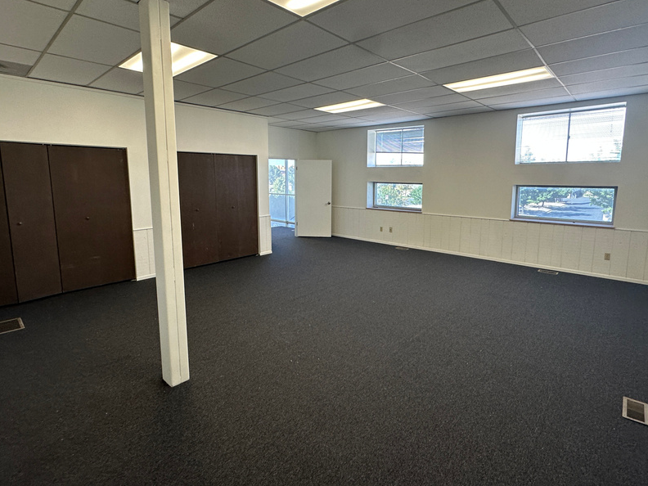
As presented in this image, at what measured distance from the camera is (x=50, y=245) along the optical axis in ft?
14.2

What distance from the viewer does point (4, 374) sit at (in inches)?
108

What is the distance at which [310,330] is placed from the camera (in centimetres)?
336

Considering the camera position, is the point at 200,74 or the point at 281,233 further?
the point at 281,233

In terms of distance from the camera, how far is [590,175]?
466 cm

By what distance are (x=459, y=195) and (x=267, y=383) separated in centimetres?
496

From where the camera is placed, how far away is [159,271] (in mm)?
2408

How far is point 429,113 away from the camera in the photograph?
5659 millimetres

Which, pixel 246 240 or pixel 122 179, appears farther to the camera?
pixel 246 240

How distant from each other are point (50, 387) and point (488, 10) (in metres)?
3.97

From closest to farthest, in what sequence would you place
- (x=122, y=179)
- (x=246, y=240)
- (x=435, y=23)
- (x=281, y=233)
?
(x=435, y=23)
(x=122, y=179)
(x=246, y=240)
(x=281, y=233)

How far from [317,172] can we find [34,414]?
256 inches

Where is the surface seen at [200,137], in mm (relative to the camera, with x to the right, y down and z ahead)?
(-1973, -1717, 5417)

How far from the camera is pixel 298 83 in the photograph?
392 cm

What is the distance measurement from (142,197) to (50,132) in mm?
1250

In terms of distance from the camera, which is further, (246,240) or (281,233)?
(281,233)

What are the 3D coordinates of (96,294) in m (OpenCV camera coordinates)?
(-2.85, 0.62, 4.48)

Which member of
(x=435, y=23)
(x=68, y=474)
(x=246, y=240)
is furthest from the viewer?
(x=246, y=240)

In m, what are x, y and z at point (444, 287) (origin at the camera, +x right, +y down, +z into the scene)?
(1.62, 0.58, 4.51)

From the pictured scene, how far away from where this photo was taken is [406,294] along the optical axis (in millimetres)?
4292

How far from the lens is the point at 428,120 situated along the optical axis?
245 inches

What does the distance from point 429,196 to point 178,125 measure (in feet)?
15.0

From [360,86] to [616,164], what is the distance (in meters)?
3.74
